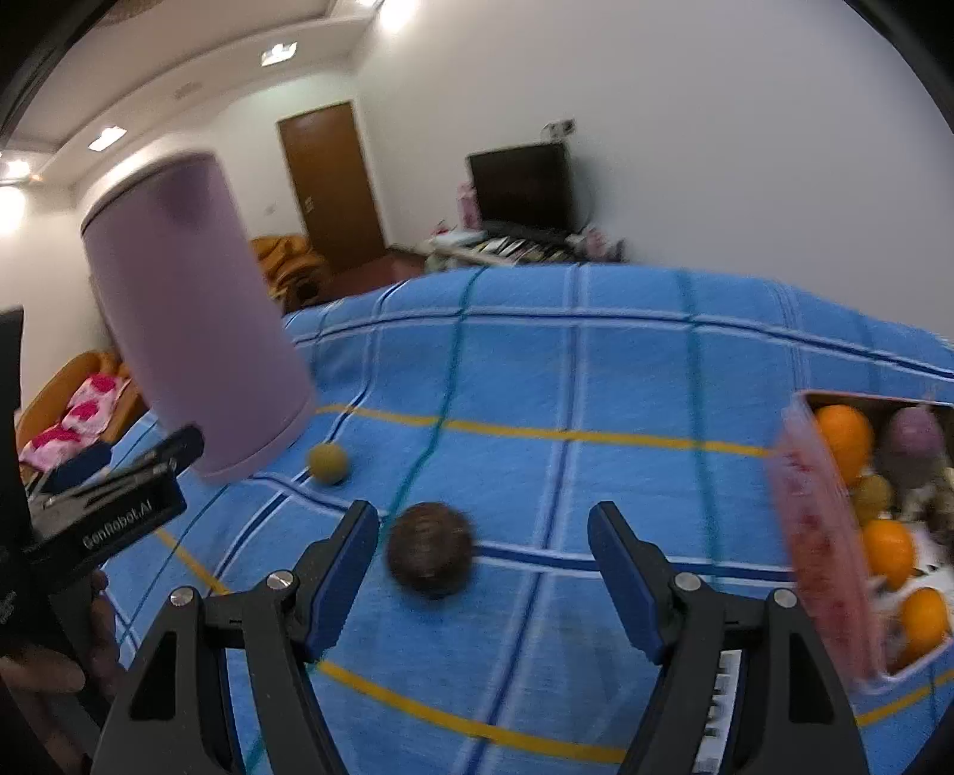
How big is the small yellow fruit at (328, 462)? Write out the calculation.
True span ≈ 2.6 cm
Opposite edges: (324, 442), (333, 486)
Span in pixels = √((333 - 324)² + (486 - 442)²) = 45 px
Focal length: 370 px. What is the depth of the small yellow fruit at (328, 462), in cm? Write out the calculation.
Distance = focal length × true span / span in pixels = 370 × 2.6 / 45 = 21.4 cm
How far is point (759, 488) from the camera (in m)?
0.150
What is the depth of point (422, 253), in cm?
335.8
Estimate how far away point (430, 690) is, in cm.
10.9
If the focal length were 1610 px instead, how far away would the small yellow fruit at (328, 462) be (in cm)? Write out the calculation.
Distance = focal length × true span / span in pixels = 1610 × 2.6 / 45 = 93.0 cm
